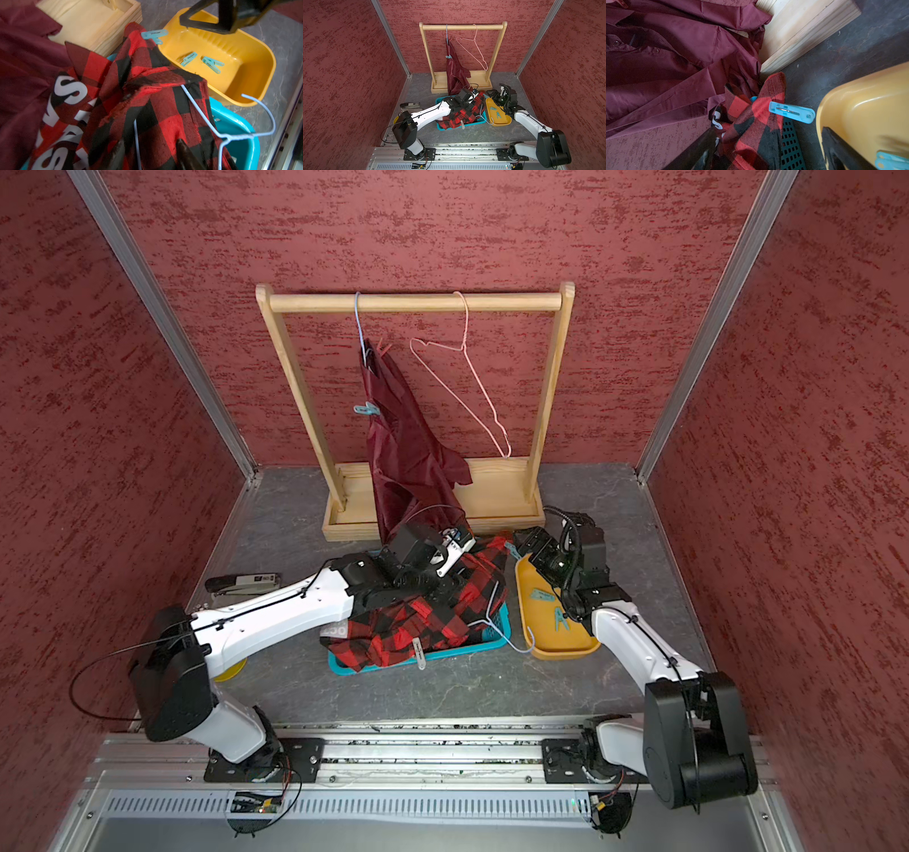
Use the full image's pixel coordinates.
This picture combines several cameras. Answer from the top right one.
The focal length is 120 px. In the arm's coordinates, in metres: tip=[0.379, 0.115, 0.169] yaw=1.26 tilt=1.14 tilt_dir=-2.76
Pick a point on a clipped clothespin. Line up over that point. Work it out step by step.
Clipped clothespin: pixel (791, 112)
Where the gripper would land: (844, 124)
Offset right in the image ~ -0.015 m
Offset up in the image ~ 0.015 m
Image right, in the arm's axes = (cos(yaw), sin(yaw)) = (cos(1.26), sin(1.26)) = (0.306, 0.952)
Image up, in the arm's axes = (-sin(yaw), cos(yaw)) = (-0.952, 0.306)
Move = offset right * image right + offset up * image up = -0.015 * (0.306, 0.952) + 0.015 * (-0.952, 0.306) = (-0.019, -0.010) m
New position = tip + move = (0.379, 0.115) + (-0.019, -0.010) = (0.360, 0.105) m
Length of the move = sqrt((-0.019)**2 + (-0.010)**2) = 0.021 m
Lined up to begin with (within 0.02 m)? 0.021 >= 0.02, so no
